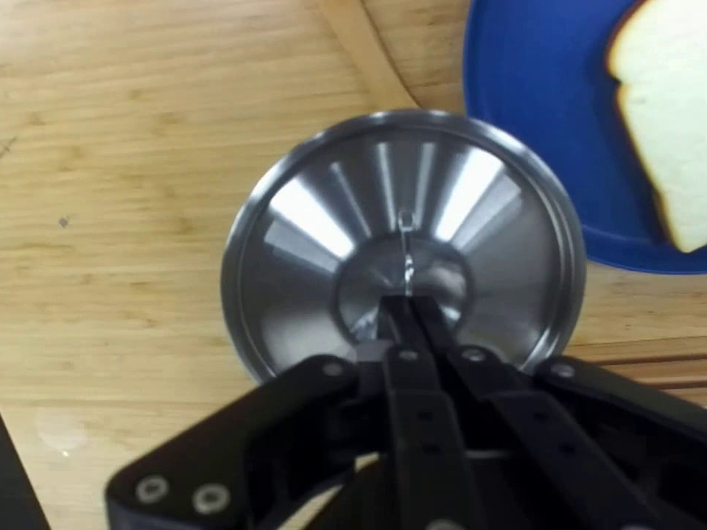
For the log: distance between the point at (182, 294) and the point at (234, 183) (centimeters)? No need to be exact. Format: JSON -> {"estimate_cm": 10}
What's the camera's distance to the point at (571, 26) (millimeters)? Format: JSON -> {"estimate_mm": 284}
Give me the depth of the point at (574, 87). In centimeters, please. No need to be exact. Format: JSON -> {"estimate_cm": 30}
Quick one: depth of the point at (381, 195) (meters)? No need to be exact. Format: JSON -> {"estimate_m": 0.17}
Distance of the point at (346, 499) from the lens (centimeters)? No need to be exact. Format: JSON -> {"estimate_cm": 9}
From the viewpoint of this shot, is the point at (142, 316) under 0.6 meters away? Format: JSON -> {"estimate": true}
